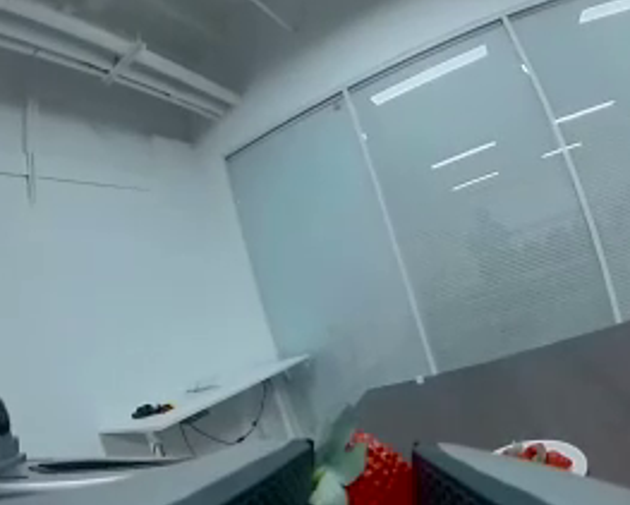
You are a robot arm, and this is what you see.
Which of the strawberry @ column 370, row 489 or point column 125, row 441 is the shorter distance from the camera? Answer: The strawberry @ column 370, row 489, by the look of it.
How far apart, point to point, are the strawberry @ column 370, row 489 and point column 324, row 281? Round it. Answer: The distance is about 2.3 metres.
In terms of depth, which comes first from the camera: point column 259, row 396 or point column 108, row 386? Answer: Point column 108, row 386 is the nearer one.
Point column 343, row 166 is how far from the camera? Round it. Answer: Estimated at 2.3 metres.
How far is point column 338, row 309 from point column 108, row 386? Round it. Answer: 1.4 metres or so.
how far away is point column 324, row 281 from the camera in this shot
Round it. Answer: 2.4 metres.
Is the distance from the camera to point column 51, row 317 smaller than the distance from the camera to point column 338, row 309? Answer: Yes
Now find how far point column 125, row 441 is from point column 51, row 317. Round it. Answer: Somewhere around 0.7 metres.
